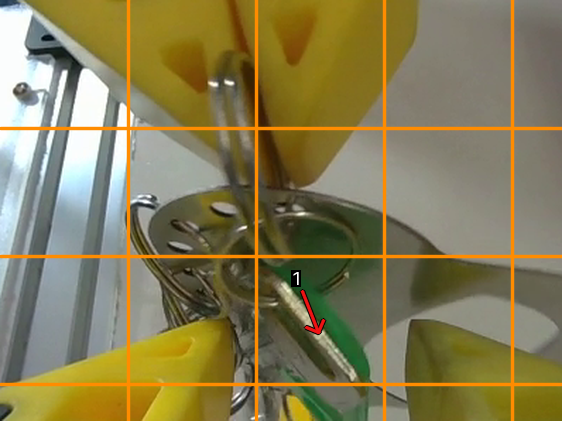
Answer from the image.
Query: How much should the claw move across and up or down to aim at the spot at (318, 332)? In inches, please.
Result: Left 0.0 inches, up 0.4 inches.
